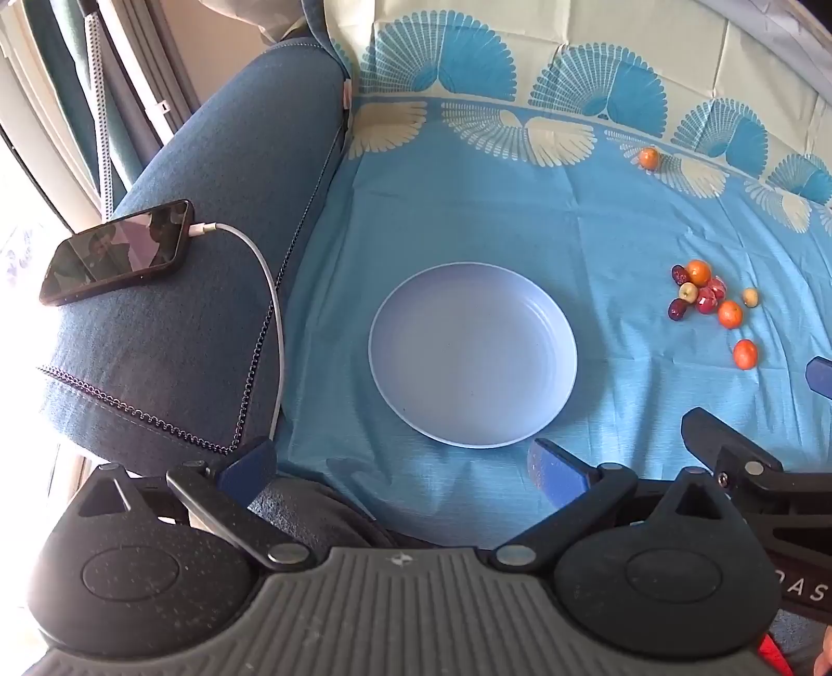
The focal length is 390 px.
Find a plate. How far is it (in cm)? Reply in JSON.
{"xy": [473, 358], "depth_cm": 37.2}
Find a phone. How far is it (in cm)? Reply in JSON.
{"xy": [117, 252], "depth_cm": 24.7}
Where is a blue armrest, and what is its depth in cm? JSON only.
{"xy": [207, 213], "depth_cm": 29.4}
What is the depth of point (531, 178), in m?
0.506
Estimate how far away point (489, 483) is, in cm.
31.6
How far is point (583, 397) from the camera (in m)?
0.350
